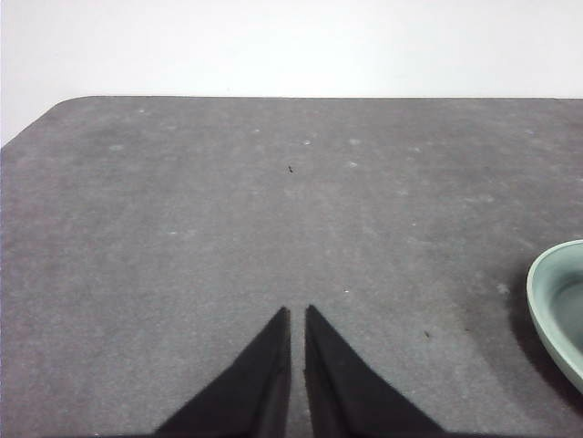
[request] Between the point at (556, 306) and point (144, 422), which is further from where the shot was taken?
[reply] point at (556, 306)
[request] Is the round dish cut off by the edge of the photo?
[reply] Yes
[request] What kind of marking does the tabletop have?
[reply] Small light and dark specks
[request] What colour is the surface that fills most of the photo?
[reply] Dark grey
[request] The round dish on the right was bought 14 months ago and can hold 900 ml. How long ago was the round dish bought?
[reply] 14 months ago
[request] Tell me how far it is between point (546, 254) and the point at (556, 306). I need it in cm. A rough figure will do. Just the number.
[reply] 4
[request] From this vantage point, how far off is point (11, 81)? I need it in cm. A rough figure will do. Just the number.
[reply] 66
